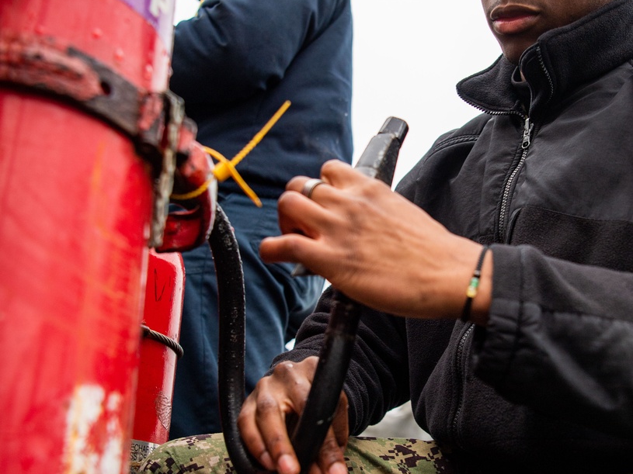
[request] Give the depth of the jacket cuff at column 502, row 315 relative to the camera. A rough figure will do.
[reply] 912 mm
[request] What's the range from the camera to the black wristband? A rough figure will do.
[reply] 923 mm
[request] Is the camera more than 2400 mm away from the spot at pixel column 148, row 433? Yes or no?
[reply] no
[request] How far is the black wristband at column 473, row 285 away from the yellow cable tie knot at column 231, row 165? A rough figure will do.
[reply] 254 mm
